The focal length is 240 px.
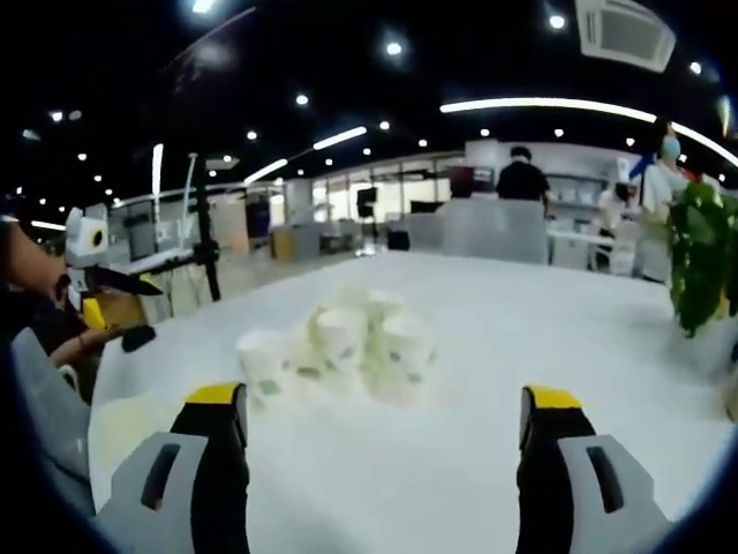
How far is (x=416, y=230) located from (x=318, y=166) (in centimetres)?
418.9

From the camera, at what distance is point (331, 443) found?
0.589ft

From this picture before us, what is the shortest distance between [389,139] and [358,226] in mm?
2226

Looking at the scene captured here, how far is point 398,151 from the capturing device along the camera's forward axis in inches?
204.78

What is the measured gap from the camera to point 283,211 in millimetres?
5248

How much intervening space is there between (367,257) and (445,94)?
10.679ft

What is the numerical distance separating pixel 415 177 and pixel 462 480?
19.002 ft

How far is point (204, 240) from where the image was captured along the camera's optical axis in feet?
2.022

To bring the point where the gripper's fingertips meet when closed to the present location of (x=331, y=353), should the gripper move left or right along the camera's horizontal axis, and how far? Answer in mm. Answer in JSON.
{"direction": "left", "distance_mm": 61}

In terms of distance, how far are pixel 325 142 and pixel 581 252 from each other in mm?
4565

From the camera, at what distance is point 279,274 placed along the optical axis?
422.2cm

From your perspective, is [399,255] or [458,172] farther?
[458,172]

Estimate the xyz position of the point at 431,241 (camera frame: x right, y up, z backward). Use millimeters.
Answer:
(431, 330, -2010)

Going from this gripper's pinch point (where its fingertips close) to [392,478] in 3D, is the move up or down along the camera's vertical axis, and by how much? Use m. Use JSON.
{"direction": "down", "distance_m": 0.097}

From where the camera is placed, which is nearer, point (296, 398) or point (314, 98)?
point (296, 398)

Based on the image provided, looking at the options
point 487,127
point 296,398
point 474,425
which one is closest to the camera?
point 474,425

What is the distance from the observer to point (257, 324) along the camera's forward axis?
0.427m

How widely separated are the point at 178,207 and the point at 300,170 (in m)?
3.211

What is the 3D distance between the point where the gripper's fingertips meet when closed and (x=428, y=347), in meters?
0.098

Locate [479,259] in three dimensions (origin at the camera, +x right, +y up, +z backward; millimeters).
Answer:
(394, 88, -923)

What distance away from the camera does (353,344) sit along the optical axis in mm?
238

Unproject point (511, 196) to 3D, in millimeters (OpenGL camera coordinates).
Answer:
(1165, 751, -1867)

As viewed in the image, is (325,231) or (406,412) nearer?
(406,412)

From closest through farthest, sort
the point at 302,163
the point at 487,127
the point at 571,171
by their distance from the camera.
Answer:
the point at 571,171 < the point at 487,127 < the point at 302,163

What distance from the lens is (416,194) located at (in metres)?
5.399

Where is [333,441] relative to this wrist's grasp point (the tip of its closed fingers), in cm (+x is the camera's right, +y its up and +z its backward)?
(-5.3, -8.9, -5.5)

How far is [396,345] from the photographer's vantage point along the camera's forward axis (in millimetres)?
214
